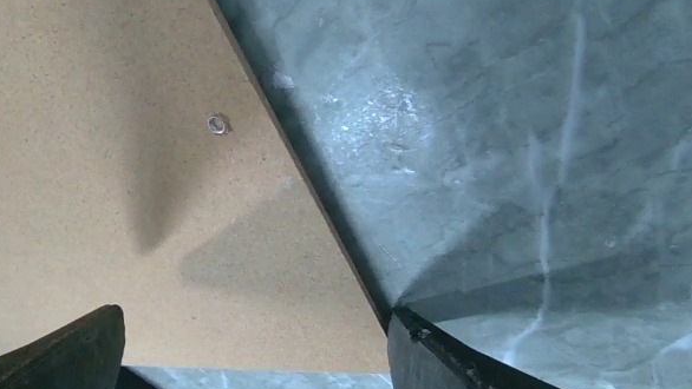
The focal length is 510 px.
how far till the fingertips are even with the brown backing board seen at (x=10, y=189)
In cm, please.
Still 3.3 cm.
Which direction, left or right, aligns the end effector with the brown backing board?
It's left for the brown backing board.
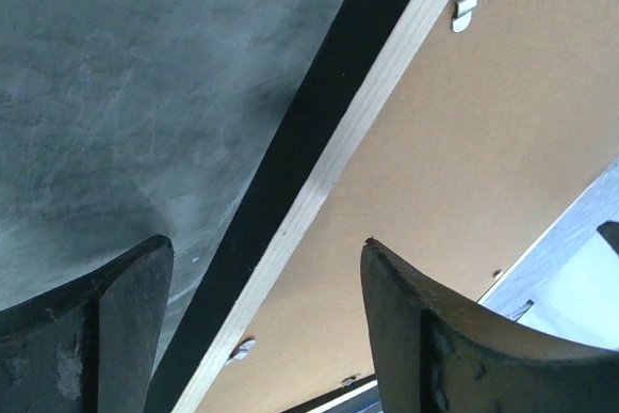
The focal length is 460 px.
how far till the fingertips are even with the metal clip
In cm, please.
Still 5.7 cm.
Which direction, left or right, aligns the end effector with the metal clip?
It's right for the metal clip.
